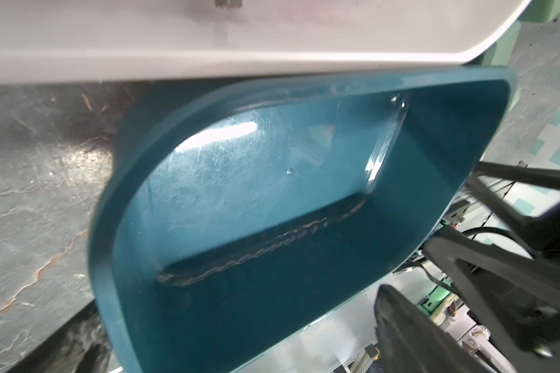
What is the distance that the fingertips are from the dark teal storage box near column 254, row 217? Reply in plain English.
10.4 centimetres, roughly.
